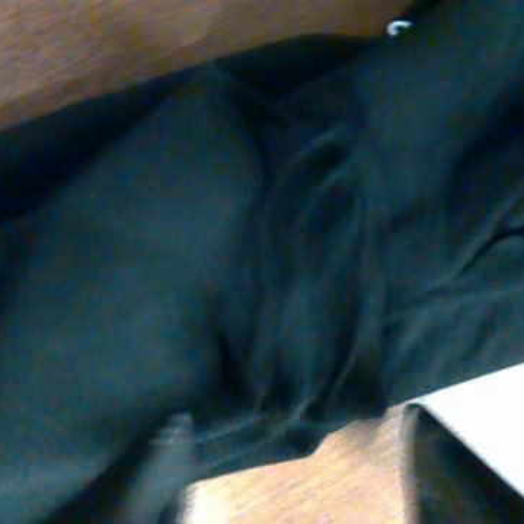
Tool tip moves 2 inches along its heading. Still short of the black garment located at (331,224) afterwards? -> yes
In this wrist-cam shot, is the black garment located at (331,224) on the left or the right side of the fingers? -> right
